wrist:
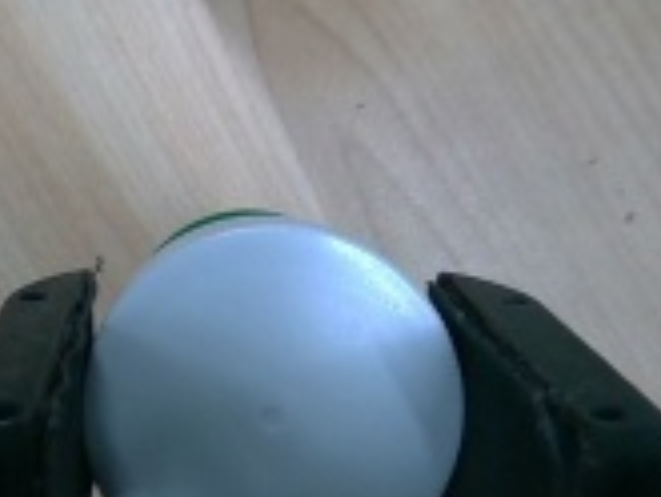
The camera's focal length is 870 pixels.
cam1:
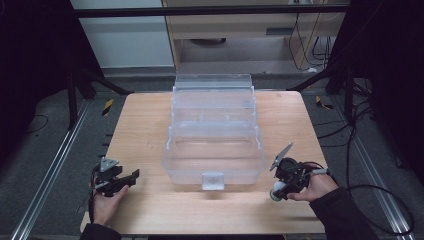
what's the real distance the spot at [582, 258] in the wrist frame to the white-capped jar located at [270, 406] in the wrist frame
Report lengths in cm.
12.6
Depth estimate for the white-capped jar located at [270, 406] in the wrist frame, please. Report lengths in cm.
8.6
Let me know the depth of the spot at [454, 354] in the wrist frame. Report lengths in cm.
9.4
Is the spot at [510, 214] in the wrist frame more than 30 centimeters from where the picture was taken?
no
